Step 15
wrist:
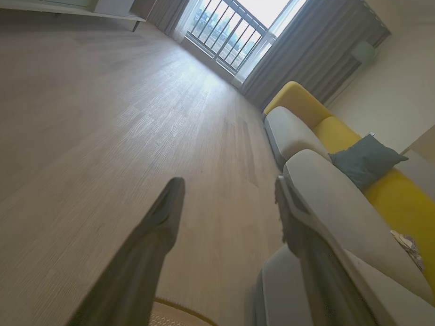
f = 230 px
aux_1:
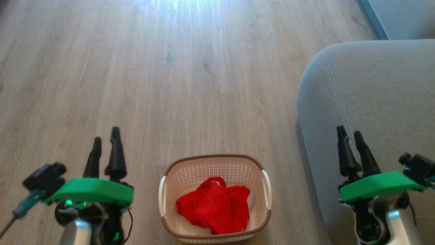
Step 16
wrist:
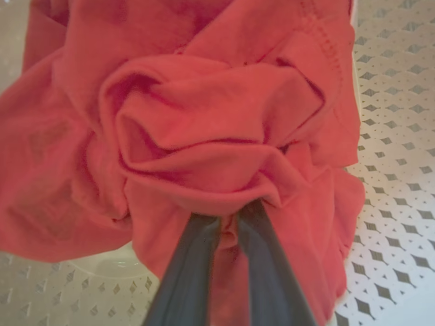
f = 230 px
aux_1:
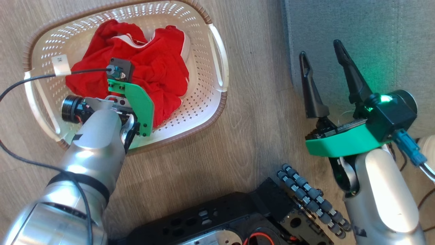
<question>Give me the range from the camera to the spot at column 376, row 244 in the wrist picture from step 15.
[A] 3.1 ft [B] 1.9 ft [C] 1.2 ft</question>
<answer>A</answer>
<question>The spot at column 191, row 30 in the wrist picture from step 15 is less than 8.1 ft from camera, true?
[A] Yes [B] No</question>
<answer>B</answer>
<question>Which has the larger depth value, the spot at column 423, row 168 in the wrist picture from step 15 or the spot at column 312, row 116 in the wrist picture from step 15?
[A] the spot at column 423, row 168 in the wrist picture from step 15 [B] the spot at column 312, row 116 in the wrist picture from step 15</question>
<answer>B</answer>
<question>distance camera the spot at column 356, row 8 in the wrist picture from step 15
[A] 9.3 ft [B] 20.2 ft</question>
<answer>A</answer>
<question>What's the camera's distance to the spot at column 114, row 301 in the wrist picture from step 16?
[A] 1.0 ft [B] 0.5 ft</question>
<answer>B</answer>
